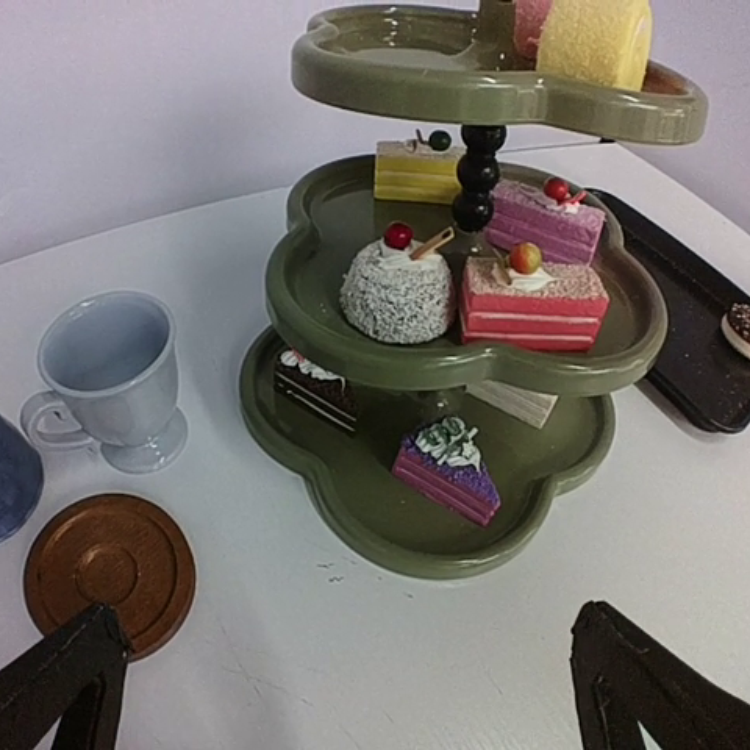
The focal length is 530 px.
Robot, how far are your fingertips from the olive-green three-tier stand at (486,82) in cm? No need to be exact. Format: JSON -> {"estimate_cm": 16}
